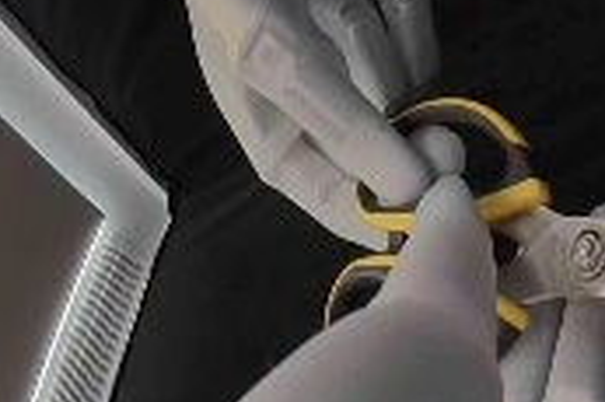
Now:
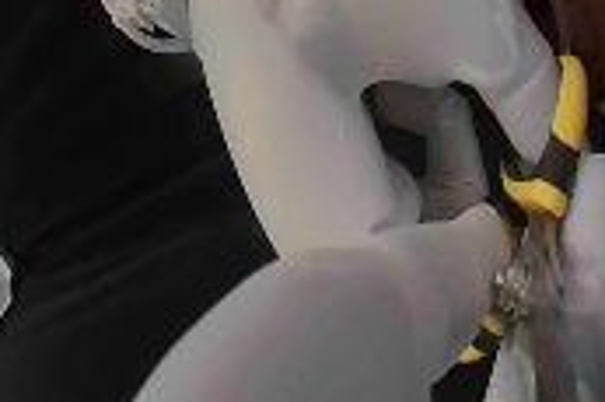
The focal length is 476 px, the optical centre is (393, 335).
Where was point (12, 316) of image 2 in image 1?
[173, 235]
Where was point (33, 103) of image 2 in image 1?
[162, 32]
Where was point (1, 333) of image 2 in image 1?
[165, 252]
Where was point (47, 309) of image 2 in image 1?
[204, 223]
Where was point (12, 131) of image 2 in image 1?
[147, 64]
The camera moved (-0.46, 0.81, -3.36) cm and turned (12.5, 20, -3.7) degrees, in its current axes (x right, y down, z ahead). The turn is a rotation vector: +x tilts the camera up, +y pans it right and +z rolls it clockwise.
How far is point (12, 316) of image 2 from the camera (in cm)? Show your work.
Same point in image 1: (173, 235)
Lens distortion: too large to triangulate
Estimated depth: about 115.5 cm
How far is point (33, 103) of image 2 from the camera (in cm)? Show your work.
Same point in image 1: (162, 32)
Lens distortion: too large to triangulate
Estimated depth: about 96.3 cm
